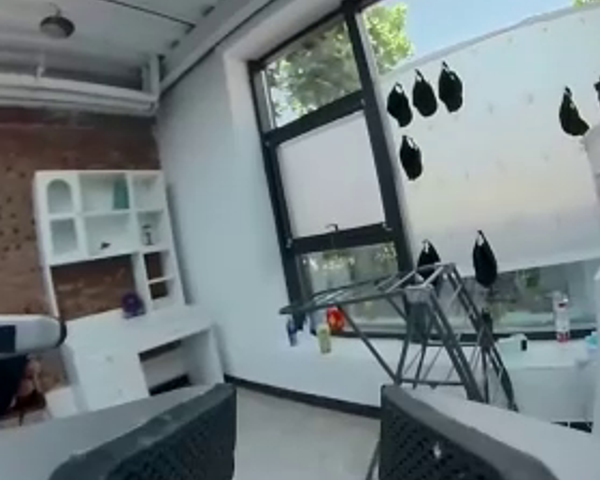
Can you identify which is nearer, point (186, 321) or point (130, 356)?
point (130, 356)

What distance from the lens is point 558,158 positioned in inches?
51.89

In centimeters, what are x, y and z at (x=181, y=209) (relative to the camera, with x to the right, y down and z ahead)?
(-106.0, -26.8, 281.8)

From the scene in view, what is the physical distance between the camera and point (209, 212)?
2.539m

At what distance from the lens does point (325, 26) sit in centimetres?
199.3

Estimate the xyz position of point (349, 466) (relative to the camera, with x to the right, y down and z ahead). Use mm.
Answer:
(241, 1117, 1421)

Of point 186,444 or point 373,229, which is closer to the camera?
point 186,444

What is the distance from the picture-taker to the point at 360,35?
180.1 centimetres

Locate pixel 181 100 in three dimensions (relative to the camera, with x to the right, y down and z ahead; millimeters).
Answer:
(-1051, -1238, 2661)

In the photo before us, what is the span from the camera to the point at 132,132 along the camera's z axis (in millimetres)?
2789

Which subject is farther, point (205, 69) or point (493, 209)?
point (205, 69)

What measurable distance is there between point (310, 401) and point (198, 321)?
1.009m

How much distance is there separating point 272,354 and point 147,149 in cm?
219.8

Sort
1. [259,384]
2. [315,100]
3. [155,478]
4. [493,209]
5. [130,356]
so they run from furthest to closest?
[259,384], [315,100], [130,356], [493,209], [155,478]

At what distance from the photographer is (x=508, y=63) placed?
1386mm

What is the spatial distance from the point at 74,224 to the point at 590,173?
10.307ft

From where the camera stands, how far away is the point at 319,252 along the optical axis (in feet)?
7.673

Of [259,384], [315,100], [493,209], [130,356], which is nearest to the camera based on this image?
[493,209]

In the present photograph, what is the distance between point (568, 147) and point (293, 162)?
172.2 cm

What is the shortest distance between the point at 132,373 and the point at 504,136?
8.631ft

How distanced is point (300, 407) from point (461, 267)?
139.3 cm

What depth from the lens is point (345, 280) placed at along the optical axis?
2.239 m

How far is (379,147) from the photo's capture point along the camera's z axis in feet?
6.020
